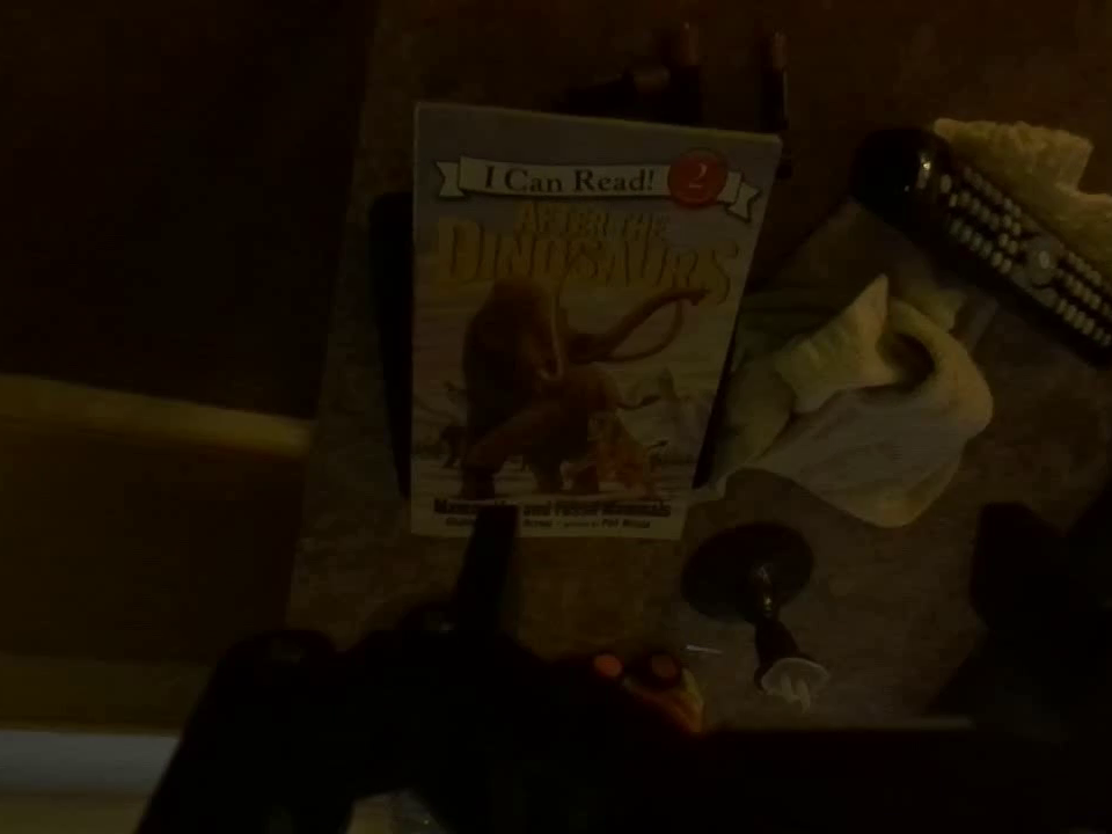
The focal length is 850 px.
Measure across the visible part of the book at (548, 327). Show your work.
True size ≈ 15.3 cm
Edges: (414, 317), (729, 341)
Size in the image = sqrt((729 - 414)^2 + (341 - 317)^2) = 316 px
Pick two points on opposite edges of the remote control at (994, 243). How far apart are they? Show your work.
True size ≈ 4.7 cm
Edges: (967, 279), (1022, 206)
Size in the image = sqrt((1022 - 967)^2 + (279 - 206)^2) = 91 px
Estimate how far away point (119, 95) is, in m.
0.917
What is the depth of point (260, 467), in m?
1.117
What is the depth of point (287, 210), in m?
1.009
